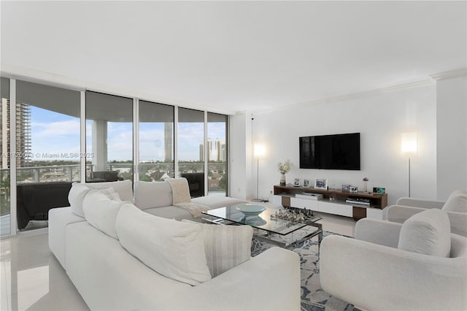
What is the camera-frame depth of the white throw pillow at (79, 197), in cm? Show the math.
Edge pixels: (85, 183), (77, 215)
Physical size across the line of sight ≈ 35.6 cm
Size in the image = sqrt((85 - 77)^2 + (215 - 183)^2) = 33 px
Focal length ≈ 230 px
Depth = focal length * physical size / size in the image = 230 * 35.6 / 33 = 248.1 cm
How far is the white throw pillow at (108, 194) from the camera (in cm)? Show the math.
Edge pixels: (103, 188), (121, 201)
Physical size across the line of sight ≈ 26.2 cm
Size in the image = sqrt((121 - 103)^2 + (201 - 188)^2) = 22 px
Depth = focal length * physical size / size in the image = 230 * 26.2 / 22 = 273.9 cm
